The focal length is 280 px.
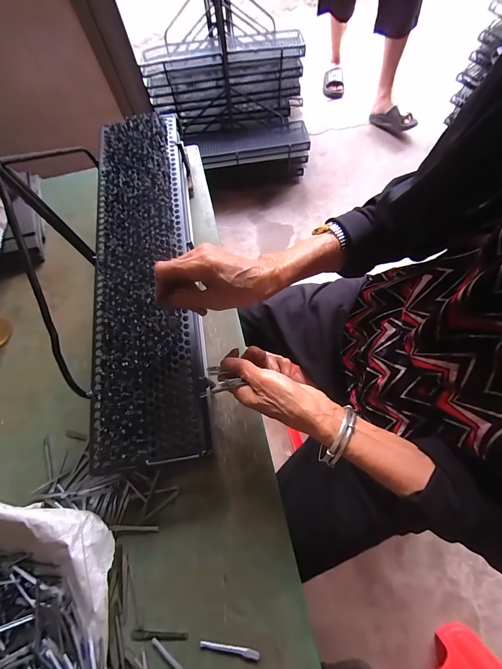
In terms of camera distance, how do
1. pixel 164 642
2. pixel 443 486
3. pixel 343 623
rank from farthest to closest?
pixel 343 623, pixel 164 642, pixel 443 486

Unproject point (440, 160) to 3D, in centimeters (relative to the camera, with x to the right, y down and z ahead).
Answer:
(15.1, -13.9, 22.4)

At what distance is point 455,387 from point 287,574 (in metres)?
0.30

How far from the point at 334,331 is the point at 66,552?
476 millimetres

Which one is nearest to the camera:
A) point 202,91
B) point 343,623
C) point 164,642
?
point 164,642

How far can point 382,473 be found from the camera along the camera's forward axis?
0.27m

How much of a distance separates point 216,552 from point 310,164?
1.58 meters

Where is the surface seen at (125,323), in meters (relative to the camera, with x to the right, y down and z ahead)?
(-0.169, -0.015, 0.379)

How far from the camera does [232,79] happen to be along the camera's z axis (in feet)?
3.68

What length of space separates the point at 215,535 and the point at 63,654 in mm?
204

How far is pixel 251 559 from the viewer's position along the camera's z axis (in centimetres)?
35.0

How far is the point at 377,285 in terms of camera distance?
0.43 meters

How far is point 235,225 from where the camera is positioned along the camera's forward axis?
124.9cm

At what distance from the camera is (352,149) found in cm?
137.8

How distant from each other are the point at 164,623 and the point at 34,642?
14.5cm

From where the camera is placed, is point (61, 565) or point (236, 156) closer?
point (61, 565)

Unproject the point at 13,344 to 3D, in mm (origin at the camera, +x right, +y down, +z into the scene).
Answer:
(-398, 18, 471)

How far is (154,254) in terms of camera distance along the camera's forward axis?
0.41 m

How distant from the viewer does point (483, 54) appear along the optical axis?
3.774 ft

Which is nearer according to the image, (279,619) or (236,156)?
(279,619)

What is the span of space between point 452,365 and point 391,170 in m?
1.44

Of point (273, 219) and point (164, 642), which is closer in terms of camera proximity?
point (164, 642)

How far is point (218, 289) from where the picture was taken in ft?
0.98
